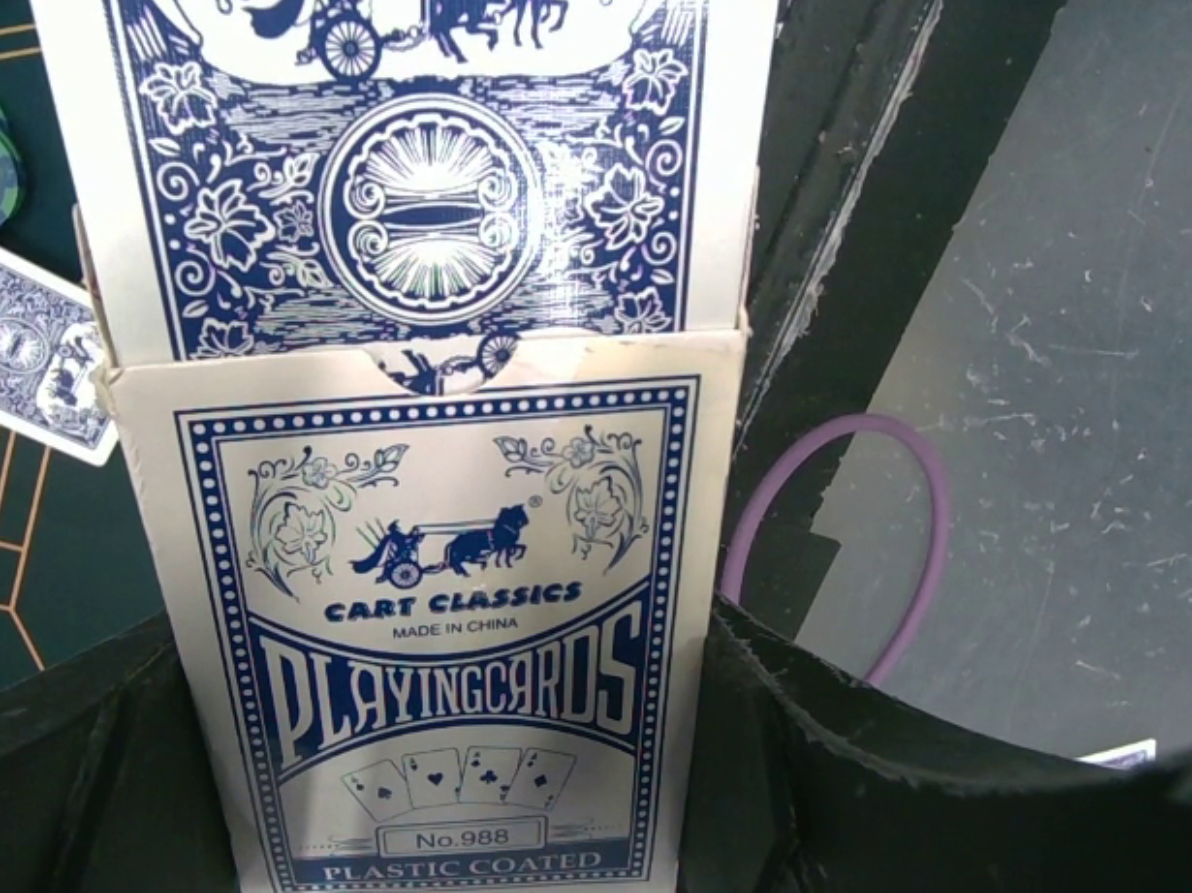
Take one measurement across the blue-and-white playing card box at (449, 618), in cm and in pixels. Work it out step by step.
Physical size ≈ 6.2 cm
Opposite edges: (176, 628), (708, 610)
Apparent size = √((708 − 176)² + (628 − 610)²) = 532 px
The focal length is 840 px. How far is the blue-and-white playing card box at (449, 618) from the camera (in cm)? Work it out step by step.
Distance from the camera = focal length × physical size / apparent size = 840 × 6.2 / 532 = 9.8 cm
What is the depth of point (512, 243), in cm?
8.0
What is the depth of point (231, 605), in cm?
9.3
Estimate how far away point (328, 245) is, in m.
0.078
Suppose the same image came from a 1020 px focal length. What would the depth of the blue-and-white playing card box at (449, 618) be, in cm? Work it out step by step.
Distance from the camera = focal length × physical size / apparent size = 1020 × 6.2 / 532 = 11.9 cm
